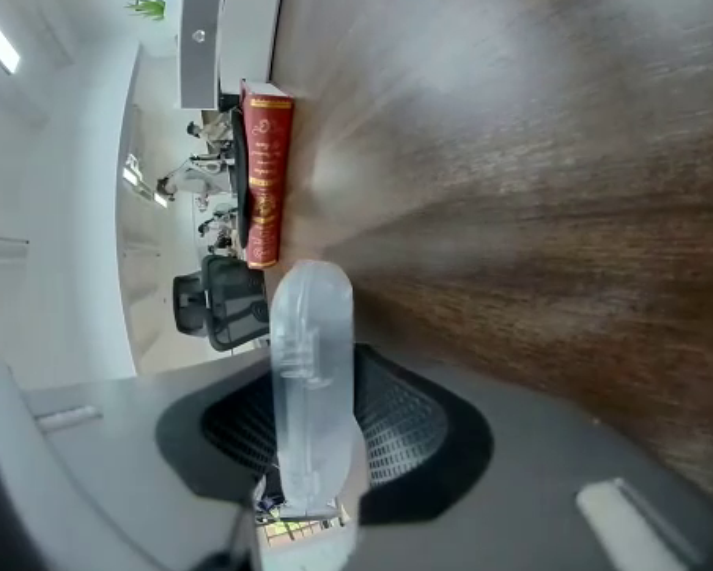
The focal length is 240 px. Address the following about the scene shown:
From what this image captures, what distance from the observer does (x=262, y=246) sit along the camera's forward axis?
32.6 centimetres

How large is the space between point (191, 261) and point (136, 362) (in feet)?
13.889

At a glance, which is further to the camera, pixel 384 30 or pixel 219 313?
pixel 219 313

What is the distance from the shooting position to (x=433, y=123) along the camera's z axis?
0.072m

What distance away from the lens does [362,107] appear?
104 mm

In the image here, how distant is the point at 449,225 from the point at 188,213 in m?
6.920

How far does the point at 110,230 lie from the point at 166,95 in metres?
2.944

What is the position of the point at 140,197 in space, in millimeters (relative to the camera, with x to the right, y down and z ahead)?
(-4655, -1691, 3695)

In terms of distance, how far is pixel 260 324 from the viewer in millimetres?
1194

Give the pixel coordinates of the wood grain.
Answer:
(583, 154)

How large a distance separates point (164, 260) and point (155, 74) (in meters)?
4.434

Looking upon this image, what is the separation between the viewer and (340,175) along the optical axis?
5.50 inches

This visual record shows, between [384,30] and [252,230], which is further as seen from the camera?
[252,230]

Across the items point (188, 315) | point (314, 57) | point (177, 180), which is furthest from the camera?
point (177, 180)

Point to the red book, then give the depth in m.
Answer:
(265, 176), 0.243 m

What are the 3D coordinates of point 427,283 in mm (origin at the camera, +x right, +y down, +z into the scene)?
(29, 0, 97)

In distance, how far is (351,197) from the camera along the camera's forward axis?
0.443 ft

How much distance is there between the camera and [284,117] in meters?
0.199

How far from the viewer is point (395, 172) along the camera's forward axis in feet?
0.317
